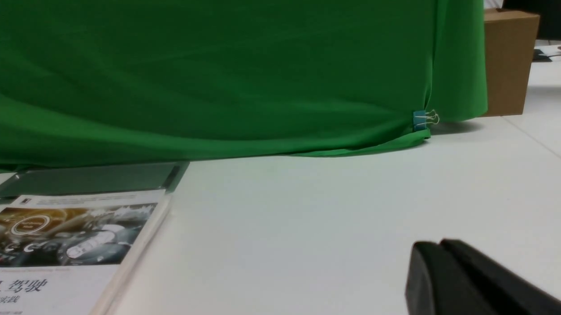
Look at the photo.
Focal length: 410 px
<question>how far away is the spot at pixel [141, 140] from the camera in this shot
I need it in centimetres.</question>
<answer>67.0cm</answer>
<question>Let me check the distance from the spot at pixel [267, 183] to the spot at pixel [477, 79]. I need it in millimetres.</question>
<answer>344mm</answer>
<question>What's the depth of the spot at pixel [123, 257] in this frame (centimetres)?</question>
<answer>40.1cm</answer>
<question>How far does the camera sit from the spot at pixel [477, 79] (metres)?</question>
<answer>0.595m</answer>
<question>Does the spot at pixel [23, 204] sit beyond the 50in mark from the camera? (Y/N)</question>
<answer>N</answer>
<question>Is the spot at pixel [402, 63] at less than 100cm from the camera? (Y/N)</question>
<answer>Y</answer>
